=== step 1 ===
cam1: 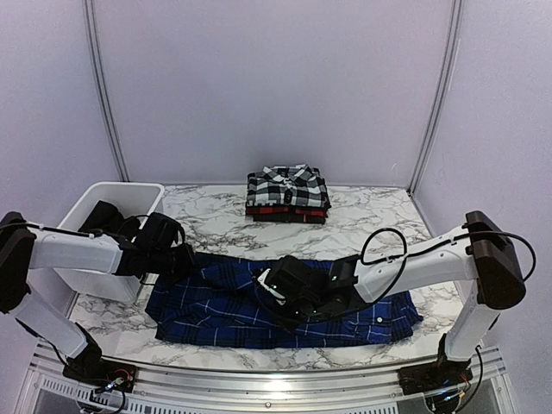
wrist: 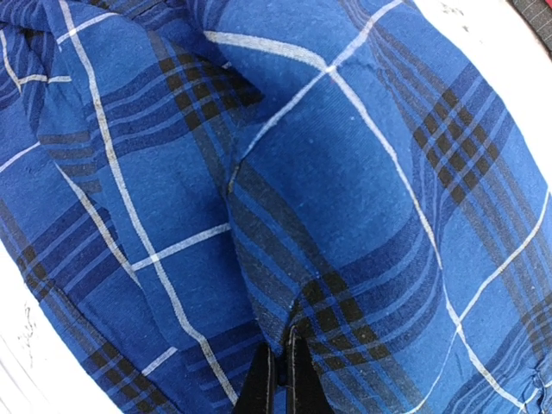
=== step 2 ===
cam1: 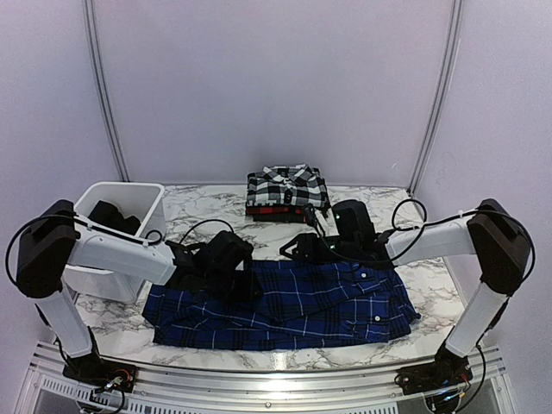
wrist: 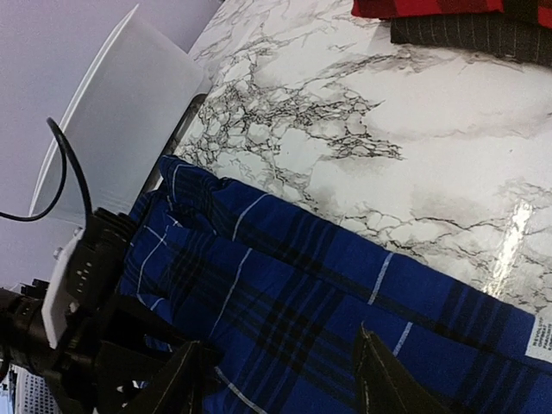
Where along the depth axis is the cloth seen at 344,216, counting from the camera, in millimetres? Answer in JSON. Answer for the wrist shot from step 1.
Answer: {"value_mm": 98}
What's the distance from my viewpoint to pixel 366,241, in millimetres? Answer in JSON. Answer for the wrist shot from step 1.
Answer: {"value_mm": 97}
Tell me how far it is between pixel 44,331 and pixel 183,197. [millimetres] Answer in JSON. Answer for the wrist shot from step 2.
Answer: {"value_mm": 200}
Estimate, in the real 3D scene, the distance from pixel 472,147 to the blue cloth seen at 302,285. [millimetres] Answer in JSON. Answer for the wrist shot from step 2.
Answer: {"value_mm": 147}
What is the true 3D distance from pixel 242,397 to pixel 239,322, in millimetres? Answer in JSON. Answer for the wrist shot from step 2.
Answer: {"value_mm": 53}
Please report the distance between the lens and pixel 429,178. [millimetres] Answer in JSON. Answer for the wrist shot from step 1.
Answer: {"value_mm": 107}
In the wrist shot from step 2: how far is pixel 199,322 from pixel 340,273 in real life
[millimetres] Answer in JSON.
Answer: {"value_mm": 119}
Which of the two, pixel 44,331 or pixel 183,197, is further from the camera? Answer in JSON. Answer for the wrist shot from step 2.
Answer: {"value": "pixel 183,197"}
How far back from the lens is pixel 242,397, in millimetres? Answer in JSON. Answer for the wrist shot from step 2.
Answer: {"value_mm": 169}
